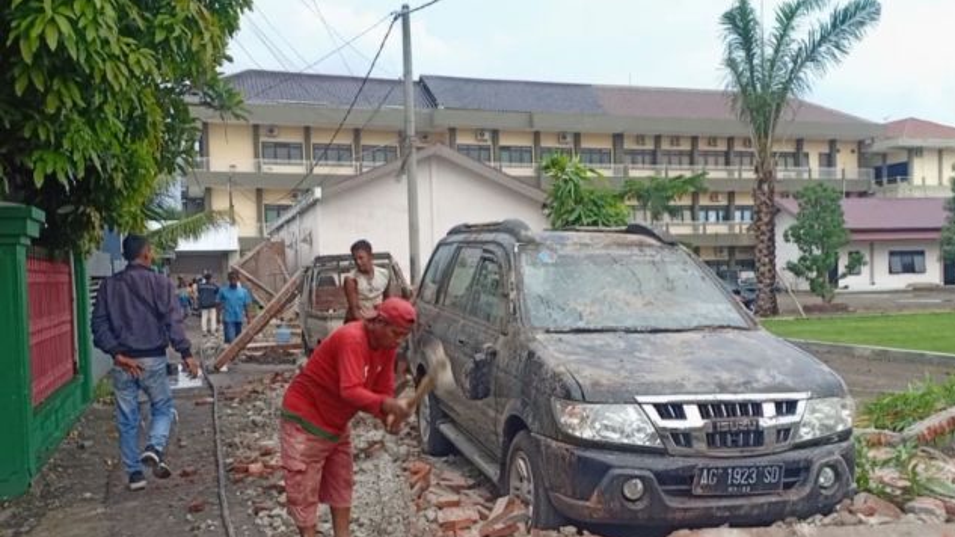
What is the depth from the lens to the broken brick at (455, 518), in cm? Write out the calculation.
Edges: (437, 519), (479, 516)
Real size across the view ≈ 24.7 cm
Size in pixels = √((479 - 437)² + (519 - 516)²) = 42 px
Focal length ≈ 980 px
Depth = focal length · real size / size in pixels = 980 · 24.7 / 42 = 576.3 cm
